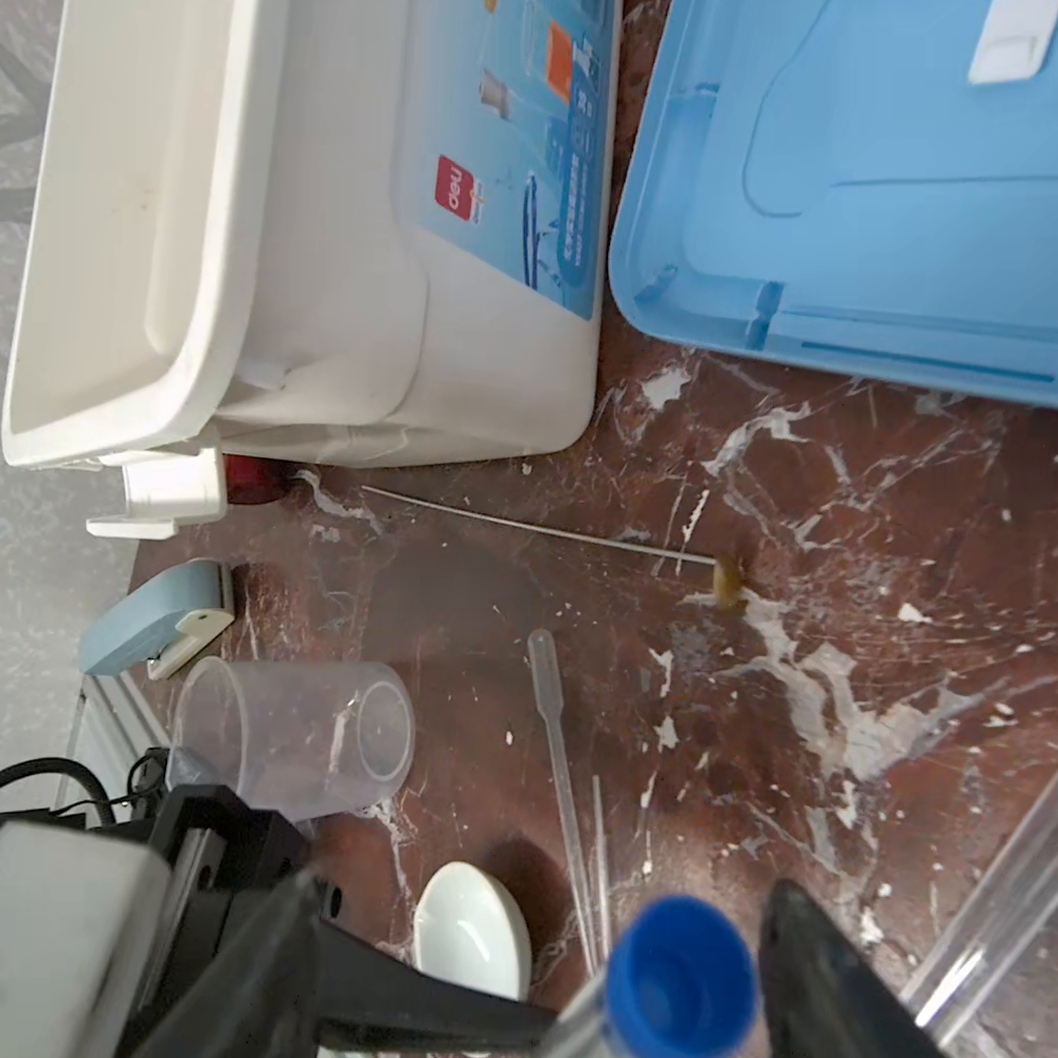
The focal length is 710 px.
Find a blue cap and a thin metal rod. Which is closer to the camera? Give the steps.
Blue cap: at (677, 978), depth ~ 8.1 cm
Thin metal rod: at (446, 509), depth ~ 37.1 cm
Compare the depths: 8.1 < 37.1
Closer: blue cap
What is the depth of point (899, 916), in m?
0.20
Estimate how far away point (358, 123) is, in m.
0.20
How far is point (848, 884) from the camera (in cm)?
21.6
